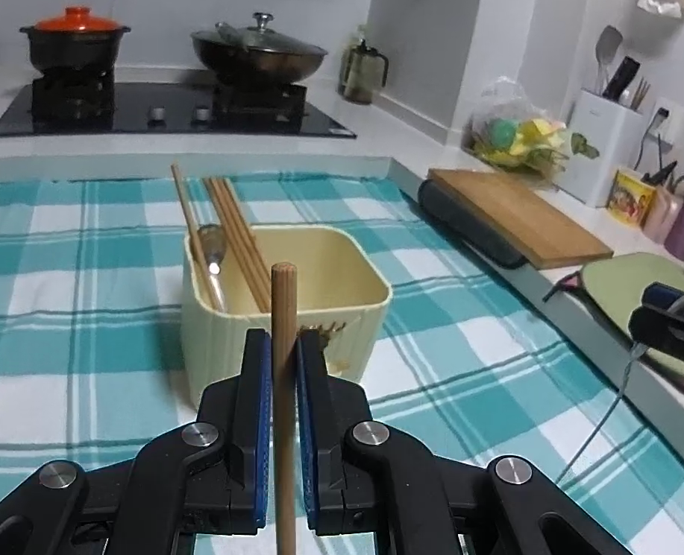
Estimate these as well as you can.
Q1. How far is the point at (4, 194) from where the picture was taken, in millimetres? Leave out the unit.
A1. 567

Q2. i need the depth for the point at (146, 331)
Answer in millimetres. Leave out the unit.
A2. 441

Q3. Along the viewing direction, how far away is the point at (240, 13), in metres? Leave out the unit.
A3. 1.116

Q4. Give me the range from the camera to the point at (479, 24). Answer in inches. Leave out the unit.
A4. 36.3

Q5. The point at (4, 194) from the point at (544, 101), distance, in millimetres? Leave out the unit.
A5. 1161

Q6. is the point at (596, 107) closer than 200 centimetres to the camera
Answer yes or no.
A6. yes

